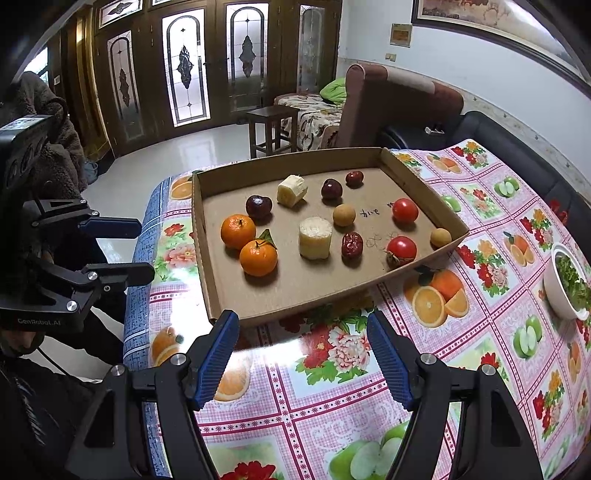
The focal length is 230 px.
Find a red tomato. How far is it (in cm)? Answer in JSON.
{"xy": [405, 211], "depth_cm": 25.4}
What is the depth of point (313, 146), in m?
1.708
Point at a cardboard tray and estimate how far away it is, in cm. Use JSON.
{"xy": [300, 284], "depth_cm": 21.0}
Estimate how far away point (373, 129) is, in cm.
123.9
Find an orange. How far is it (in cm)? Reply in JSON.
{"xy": [239, 229], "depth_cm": 21.1}
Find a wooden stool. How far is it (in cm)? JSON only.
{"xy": [267, 115], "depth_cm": 148.8}
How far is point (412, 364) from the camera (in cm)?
7.2
